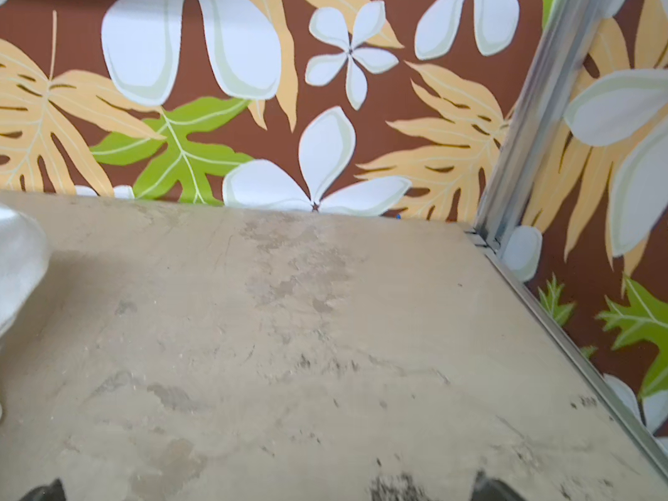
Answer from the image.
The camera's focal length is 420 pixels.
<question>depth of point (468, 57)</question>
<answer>About 48.7 centimetres.</answer>
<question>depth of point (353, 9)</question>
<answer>About 44.2 centimetres.</answer>
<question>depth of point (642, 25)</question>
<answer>About 41.8 centimetres.</answer>
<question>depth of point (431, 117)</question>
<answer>About 51.1 centimetres.</answer>
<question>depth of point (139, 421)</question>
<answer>About 22.7 centimetres.</answer>
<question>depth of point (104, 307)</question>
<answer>About 29.7 centimetres.</answer>
